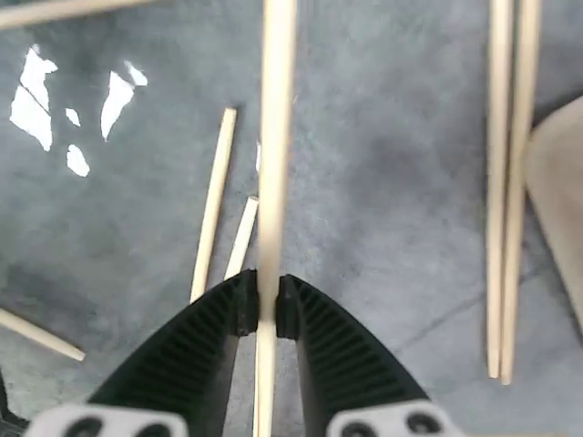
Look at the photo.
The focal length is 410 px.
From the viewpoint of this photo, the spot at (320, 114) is 6.2 inches away.
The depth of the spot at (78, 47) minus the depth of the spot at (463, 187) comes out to -1.0 inches.
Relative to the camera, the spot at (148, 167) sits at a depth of 6.5 inches.
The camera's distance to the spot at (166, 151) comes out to 6.4 inches.
